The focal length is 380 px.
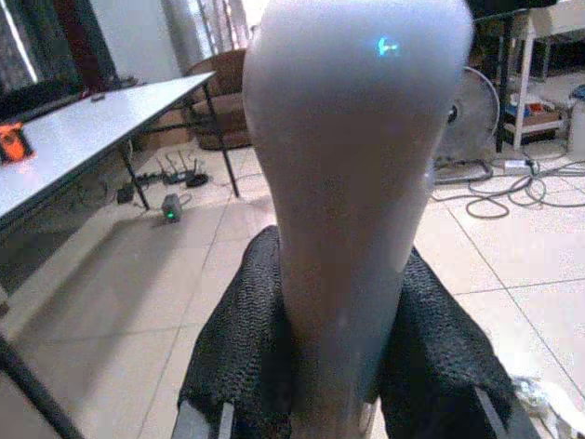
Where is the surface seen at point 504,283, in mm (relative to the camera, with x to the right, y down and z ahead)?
(657, 198, 1166)

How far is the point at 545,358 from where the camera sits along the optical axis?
3.054 ft

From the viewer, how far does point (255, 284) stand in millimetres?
65

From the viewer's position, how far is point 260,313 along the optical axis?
2.39 inches

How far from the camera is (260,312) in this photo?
6.1 centimetres

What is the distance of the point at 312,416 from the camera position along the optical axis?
0.071m

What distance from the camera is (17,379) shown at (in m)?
0.667

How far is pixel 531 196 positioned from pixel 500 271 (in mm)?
509

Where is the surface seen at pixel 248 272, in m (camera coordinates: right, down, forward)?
(-0.008, 0.010, 0.068)

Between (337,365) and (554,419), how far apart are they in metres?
1.012

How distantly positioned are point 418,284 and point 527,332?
1.154m

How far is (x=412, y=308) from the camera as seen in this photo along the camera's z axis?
0.063m

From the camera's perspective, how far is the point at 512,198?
1542mm

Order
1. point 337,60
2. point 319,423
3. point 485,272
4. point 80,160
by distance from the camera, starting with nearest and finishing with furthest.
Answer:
point 337,60 → point 319,423 → point 80,160 → point 485,272

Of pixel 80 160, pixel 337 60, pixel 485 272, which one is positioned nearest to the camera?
pixel 337 60

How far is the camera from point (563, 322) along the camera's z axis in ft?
3.311

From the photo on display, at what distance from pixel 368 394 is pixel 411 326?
0.018m

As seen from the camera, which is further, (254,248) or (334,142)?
(254,248)

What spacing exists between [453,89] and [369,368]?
47mm

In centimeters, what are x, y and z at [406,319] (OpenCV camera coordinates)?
(1.9, 1.7, 6.3)

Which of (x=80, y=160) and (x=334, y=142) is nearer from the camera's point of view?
(x=334, y=142)

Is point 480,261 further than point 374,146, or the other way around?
point 480,261

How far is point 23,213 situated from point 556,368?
3.933 ft
